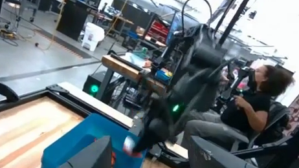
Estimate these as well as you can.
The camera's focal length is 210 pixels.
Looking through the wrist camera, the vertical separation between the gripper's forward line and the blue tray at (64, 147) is 19.4 cm down.
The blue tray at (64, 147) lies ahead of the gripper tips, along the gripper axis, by 33.4 cm.
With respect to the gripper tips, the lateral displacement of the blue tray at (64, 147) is 17.3 cm left.
